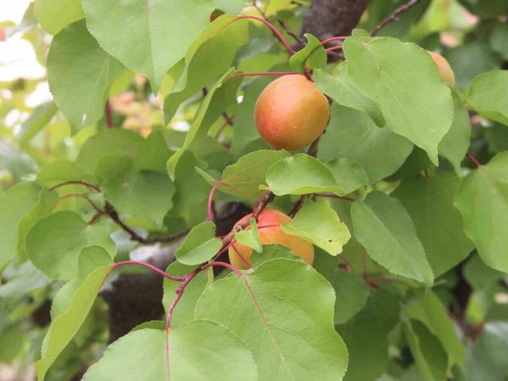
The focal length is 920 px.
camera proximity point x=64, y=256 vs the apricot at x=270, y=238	apricot at x=270, y=238
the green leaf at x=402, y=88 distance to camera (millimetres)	512
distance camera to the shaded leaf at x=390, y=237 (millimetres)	548
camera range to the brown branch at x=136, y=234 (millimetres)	704
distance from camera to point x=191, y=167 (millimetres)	640
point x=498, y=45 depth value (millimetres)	855
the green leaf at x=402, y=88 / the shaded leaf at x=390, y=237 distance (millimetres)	92
